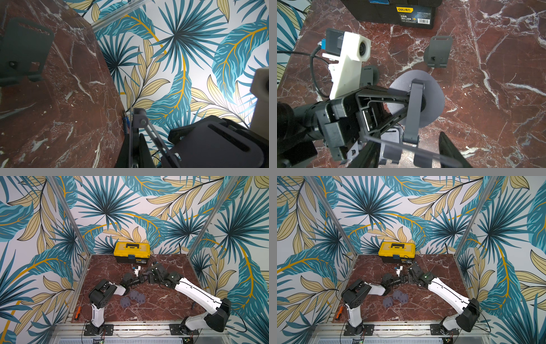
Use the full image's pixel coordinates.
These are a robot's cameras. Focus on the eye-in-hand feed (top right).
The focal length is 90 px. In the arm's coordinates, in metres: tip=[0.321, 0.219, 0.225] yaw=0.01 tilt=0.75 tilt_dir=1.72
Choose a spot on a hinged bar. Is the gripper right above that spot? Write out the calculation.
Hinged bar: pixel (414, 110)
Spot straight below the gripper: (410, 134)
Error right in the picture ≈ 0.003 m
Error up in the picture ≈ 0.023 m
Picture right, in the arm's axes = (cos(yaw), sin(yaw)) = (cos(0.01), sin(0.01)) = (1.000, 0.010)
Picture up, in the arm's axes = (-sin(yaw), cos(yaw)) = (-0.010, 1.000)
Move = error right * picture right + error up * picture up = 0.003 * (1.000, 0.010) + 0.023 * (-0.010, 1.000) = (0.003, 0.023) m
New position = tip + move = (0.321, 0.219) + (0.003, 0.023) = (0.324, 0.242) m
Distance to move = sqrt(0.003^2 + 0.023^2) = 0.023 m
Lined up (within 0.02 m)? 0.023 >= 0.02, so no
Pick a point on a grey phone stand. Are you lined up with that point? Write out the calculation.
Grey phone stand: pixel (434, 94)
Spot straight below the gripper: (410, 134)
Error right in the picture ≈ 0.031 m
Error up in the picture ≈ 0.045 m
Picture right, in the arm's axes = (cos(yaw), sin(yaw)) = (cos(0.01), sin(0.01)) = (1.000, 0.010)
Picture up, in the arm's axes = (-sin(yaw), cos(yaw)) = (-0.010, 1.000)
Move = error right * picture right + error up * picture up = 0.031 * (1.000, 0.010) + 0.045 * (-0.010, 1.000) = (0.031, 0.045) m
New position = tip + move = (0.321, 0.219) + (0.031, 0.045) = (0.352, 0.264) m
Distance to move = sqrt(0.031^2 + 0.045^2) = 0.055 m
Lined up (within 0.02 m)? 0.055 >= 0.02, so no
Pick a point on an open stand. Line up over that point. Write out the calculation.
Open stand: pixel (437, 52)
Spot straight below the gripper: (410, 134)
Error right in the picture ≈ 0.063 m
Error up in the picture ≈ 0.174 m
Picture right, in the arm's axes = (cos(yaw), sin(yaw)) = (cos(0.01), sin(0.01)) = (1.000, 0.010)
Picture up, in the arm's axes = (-sin(yaw), cos(yaw)) = (-0.010, 1.000)
Move = error right * picture right + error up * picture up = 0.063 * (1.000, 0.010) + 0.174 * (-0.010, 1.000) = (0.061, 0.175) m
New position = tip + move = (0.321, 0.219) + (0.061, 0.175) = (0.382, 0.394) m
Distance to move = sqrt(0.061^2 + 0.175^2) = 0.185 m
Already lined up (within 0.02 m)? 0.185 >= 0.02, so no
